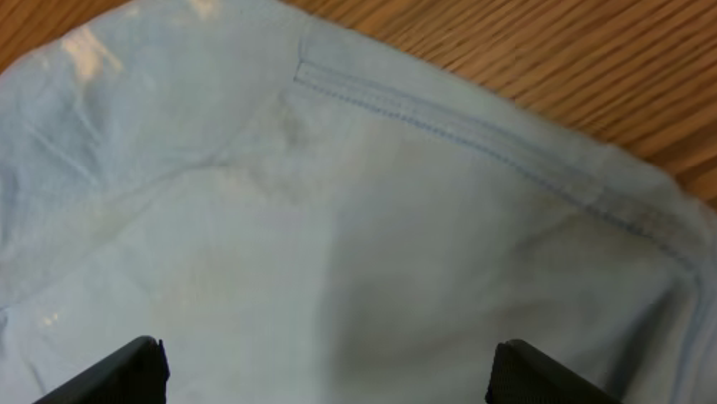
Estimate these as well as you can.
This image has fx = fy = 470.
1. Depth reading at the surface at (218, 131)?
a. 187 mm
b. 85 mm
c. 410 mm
a.
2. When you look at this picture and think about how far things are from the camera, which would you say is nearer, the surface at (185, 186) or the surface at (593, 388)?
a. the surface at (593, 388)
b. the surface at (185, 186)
a.
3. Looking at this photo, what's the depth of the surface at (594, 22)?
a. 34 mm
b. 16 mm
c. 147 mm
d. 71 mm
c.
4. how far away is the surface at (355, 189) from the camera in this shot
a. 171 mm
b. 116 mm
a.
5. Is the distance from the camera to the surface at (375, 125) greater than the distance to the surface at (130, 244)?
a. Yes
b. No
b.
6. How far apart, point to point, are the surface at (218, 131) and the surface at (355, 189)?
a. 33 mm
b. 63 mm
b.
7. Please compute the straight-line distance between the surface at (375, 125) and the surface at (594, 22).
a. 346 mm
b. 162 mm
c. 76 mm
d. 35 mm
c.
